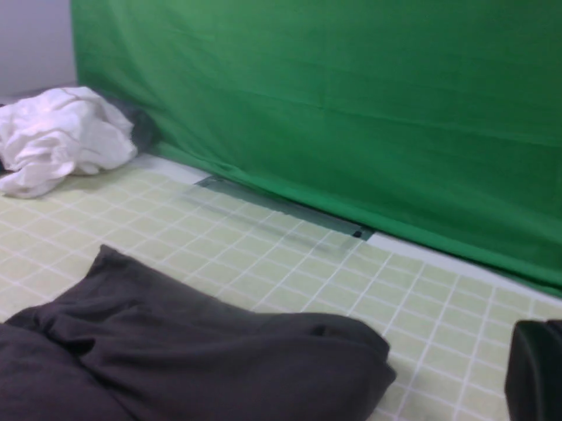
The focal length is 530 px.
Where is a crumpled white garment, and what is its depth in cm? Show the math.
Position in the image: (59, 137)
Endpoints: (0, 158), (124, 115)
Size in the image = sqrt((124 - 0)^2 + (158 - 115)^2) = 131 px
Physical size ≈ 19.9 cm
Distance from the camera = focal length * physical size / size in the image = 530 * 19.9 / 131 = 80.5 cm
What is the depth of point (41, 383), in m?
0.43
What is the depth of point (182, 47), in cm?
84.5
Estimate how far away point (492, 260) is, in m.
0.75
